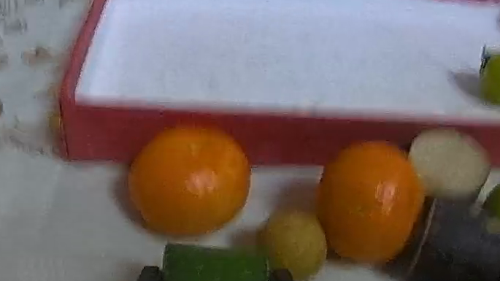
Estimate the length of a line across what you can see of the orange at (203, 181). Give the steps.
Actual size ≈ 4.5 cm
Edge pixels: (128, 181), (249, 181)
Apparent size = 249 − 128 = 121 px
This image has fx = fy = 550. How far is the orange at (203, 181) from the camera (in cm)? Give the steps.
Depth = focal length × actual size ÷ apparent size = 550 × 4.5 ÷ 121 = 20.5 cm
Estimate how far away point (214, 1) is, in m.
0.385
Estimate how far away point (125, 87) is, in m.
0.291
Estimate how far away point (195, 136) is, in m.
0.208
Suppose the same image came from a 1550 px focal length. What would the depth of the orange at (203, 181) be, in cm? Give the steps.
Depth = focal length × actual size ÷ apparent size = 1550 × 4.5 ÷ 121 = 57.6 cm
